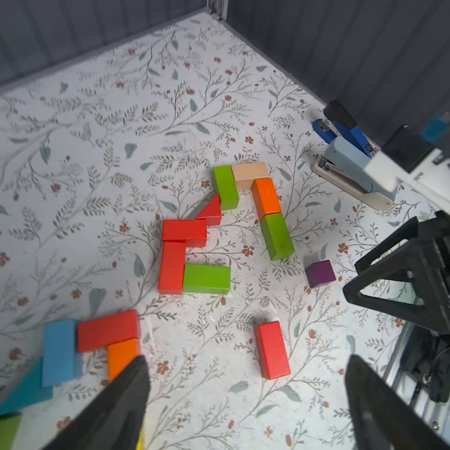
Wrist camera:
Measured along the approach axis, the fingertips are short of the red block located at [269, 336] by 15.8 cm.
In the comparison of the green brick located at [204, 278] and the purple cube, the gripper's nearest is the green brick.
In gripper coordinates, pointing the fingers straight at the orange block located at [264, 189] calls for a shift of 3.0 cm to the right and 4.8 cm down.
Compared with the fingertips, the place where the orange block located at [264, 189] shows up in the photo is higher.
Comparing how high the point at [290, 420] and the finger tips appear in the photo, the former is lower.
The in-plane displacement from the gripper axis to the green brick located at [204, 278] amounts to 5.2 cm to the left and 11.6 cm down.
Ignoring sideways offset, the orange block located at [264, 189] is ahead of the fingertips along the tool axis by 32.0 cm.
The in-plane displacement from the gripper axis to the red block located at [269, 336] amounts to 3.0 cm to the right and 16.9 cm down.
